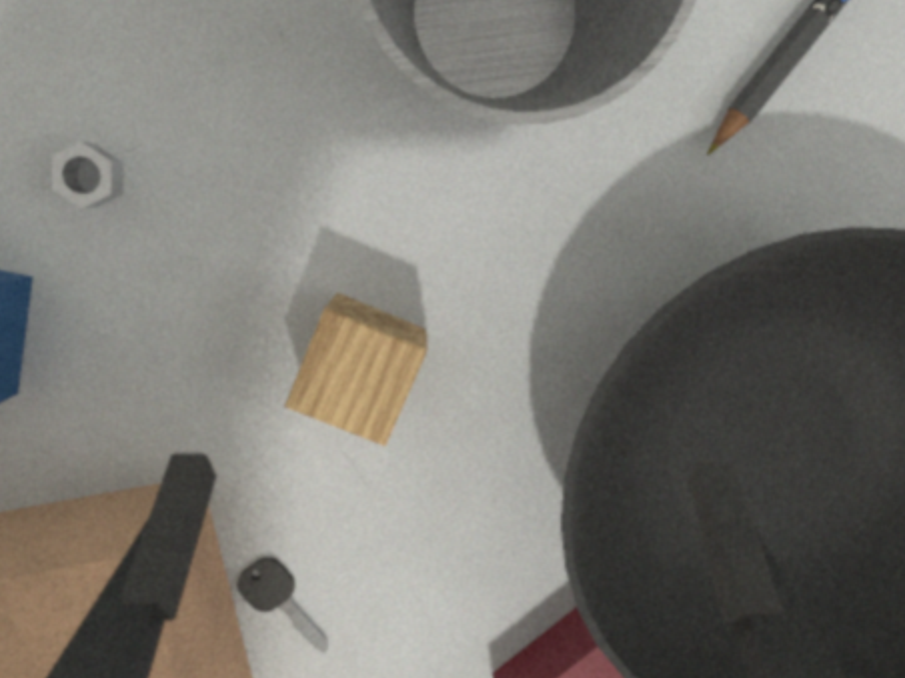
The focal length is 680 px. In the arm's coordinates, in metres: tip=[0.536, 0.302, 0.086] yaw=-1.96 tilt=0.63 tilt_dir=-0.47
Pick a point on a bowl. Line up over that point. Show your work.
Bowl: pixel (849, 467)
Spot straight below the gripper: (434, 321)
Offset right in the image ≈ 0.165 m
Offset up in the image ≈ -0.058 m
Image right, in the arm's axes = (cos(yaw), sin(yaw)) = (cos(-1.96), sin(-1.96)) = (-0.379, -0.925)
Image up, in the arm's axes = (-sin(yaw), cos(yaw)) = (0.925, -0.379)
Move = offset right × image right + offset up × image up = 0.165 × (-0.379, -0.925) + (-0.058) × (0.925, -0.379) = (-0.116, -0.131) m
Goal = tip + move = (0.536, 0.302) + (-0.116, -0.131) = (0.420, 0.171) m
Distance to move = √((-0.116)² + (-0.131)²) = 0.175 m
Lined up before moving (within 0.02 m)? 0.175 ≥ 0.02, so no
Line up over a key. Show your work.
Key: pixel (277, 595)
Spot straight below the gripper: (434, 321)
Offset right in the image ≈ -0.061 m
Offset up in the image ≈ -0.109 m
Image right, in the arm's axes = (cos(yaw), sin(yaw)) = (cos(-1.96), sin(-1.96)) = (-0.379, -0.925)
Image up, in the arm's axes = (-sin(yaw), cos(yaw)) = (0.925, -0.379)
Move = offset right × image right + offset up × image up = -0.061 × (-0.379, -0.925) + (-0.109) × (0.925, -0.379) = (-0.078, 0.098) m
Goal = tip + move = (0.536, 0.302) + (-0.078, 0.098) = (0.458, 0.400) m
Distance to move = √((-0.078)² + 0.098²) = 0.125 m
Lined up before moving (within 0.02 m)? 0.125 ≥ 0.02, so no
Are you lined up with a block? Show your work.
Block: pixel (359, 369)
Spot straight below the gripper: (434, 321)
Offset right in the image ≈ -0.024 m
Offset up in the image ≈ -0.009 m
Image right, in the arm's axes = (cos(yaw), sin(yaw)) = (cos(-1.96), sin(-1.96)) = (-0.379, -0.925)
Image up, in the arm's axes = (-sin(yaw), cos(yaw)) = (0.925, -0.379)
Move = offset right × image right + offset up × image up = -0.024 × (-0.379, -0.925) + (-0.009) × (0.925, -0.379) = (0.001, 0.026) m
Goal = tip + move = (0.536, 0.302) + (0.001, 0.026) = (0.537, 0.328) m
Distance to move = √(0.001² + 0.026²) = 0.026 m
Lined up (within 0.02 m)? 0.026 ≥ 0.02, so no
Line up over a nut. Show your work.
Nut: pixel (71, 183)
Spot straight below the gripper: (434, 321)
Offset right in the image ≈ -0.125 m
Offset up in the image ≈ 0.049 m
Image right, in the arm's axes = (cos(yaw), sin(yaw)) = (cos(-1.96), sin(-1.96)) = (-0.379, -0.925)
Image up, in the arm's axes = (-sin(yaw), cos(yaw)) = (0.925, -0.379)
Move = offset right × image right + offset up × image up = -0.125 × (-0.379, -0.925) + 0.049 × (0.925, -0.379) = (0.093, 0.097) m
Goal = tip + move = (0.536, 0.302) + (0.093, 0.097) = (0.629, 0.399) m
Distance to move = √(0.093² + 0.097²) = 0.134 m
Lined up before moving (within 0.02 m)? 0.134 ≥ 0.02, so no
